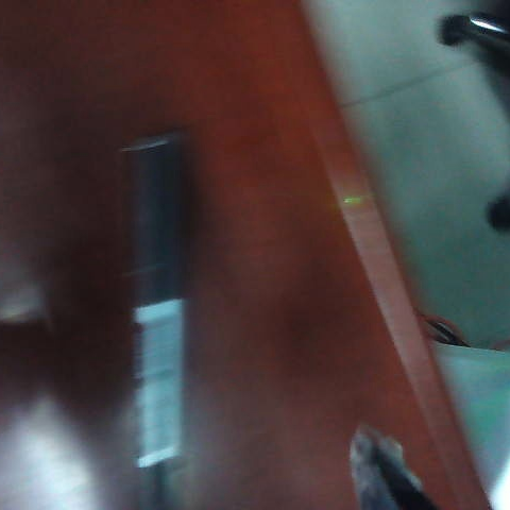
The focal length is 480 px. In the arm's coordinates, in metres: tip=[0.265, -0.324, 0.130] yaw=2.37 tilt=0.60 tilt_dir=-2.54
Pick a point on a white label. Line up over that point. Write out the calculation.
White label: at (156, 352)
Going straight down, the gripper lands at: (160, 376)
Offset right in the picture ≈ -0.001 m
Offset up in the picture ≈ 0.009 m
Picture right, in the arm's axes = (cos(yaw), sin(yaw)) = (cos(2.37), sin(2.37)) = (-0.717, 0.697)
Picture up, in the arm's axes = (-sin(yaw), cos(yaw)) = (-0.697, -0.717)
Move = offset right · picture right + offset up · picture up = -0.001 · (-0.717, 0.697) + 0.009 · (-0.697, -0.717) = (-0.006, -0.007) m
Target = tip + move = (0.265, -0.324) + (-0.006, -0.007) = (0.259, -0.331) m
Length of the move = √((-0.006)² + (-0.007)²) = 0.009 m
Lined up before moving (within 0.02 m)? 0.009 < 0.02, so yes
